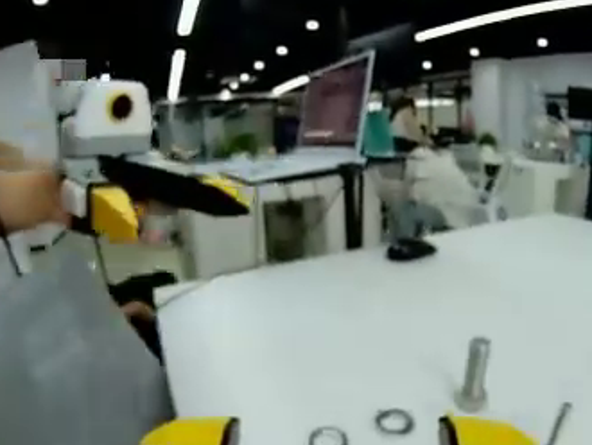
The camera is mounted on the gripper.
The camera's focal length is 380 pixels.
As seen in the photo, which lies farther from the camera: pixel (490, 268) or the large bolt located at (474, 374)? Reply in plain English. Farther: pixel (490, 268)
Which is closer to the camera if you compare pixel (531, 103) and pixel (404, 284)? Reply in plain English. Should be pixel (404, 284).
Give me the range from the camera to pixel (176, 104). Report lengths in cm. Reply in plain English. About 416 cm.
